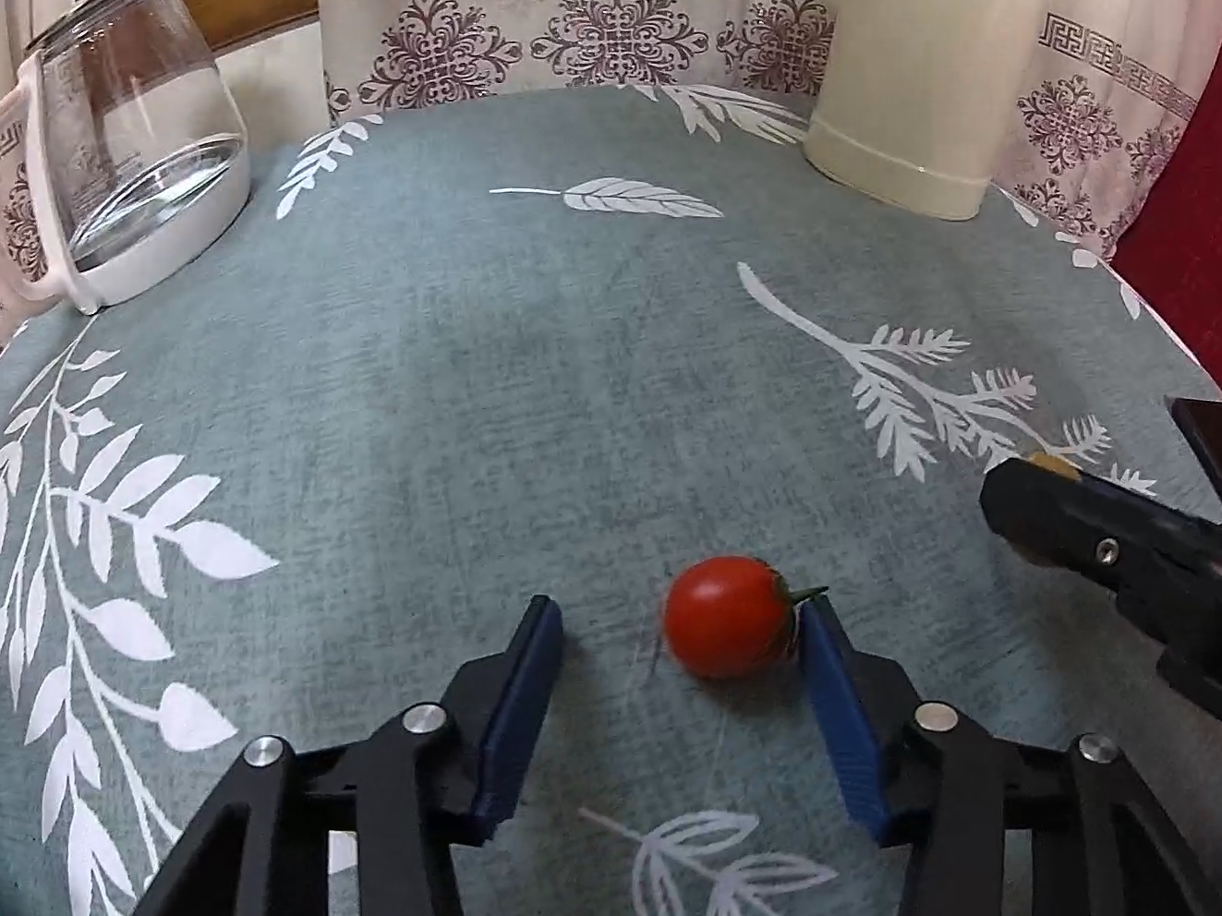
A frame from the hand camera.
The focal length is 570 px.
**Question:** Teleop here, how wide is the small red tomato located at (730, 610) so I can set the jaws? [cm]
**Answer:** Just about 2.8 cm.

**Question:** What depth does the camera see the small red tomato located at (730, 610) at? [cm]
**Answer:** 10.9 cm, roughly.

